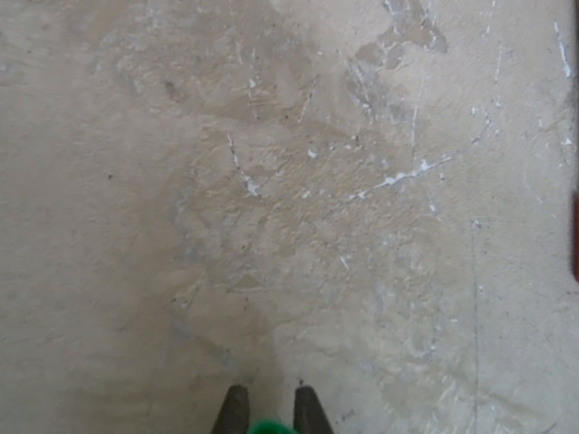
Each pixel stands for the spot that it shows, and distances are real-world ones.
The spot at pixel <225, 389> and the spot at pixel <198, 2> are 10.6 centimetres apart.
The segment joining the spot at pixel <53, 54> and the spot at pixel <548, 169> has a length of 17.8 centimetres.
From the viewpoint of this photo, the spot at pixel <270, 409> is 10.6 centimetres away.
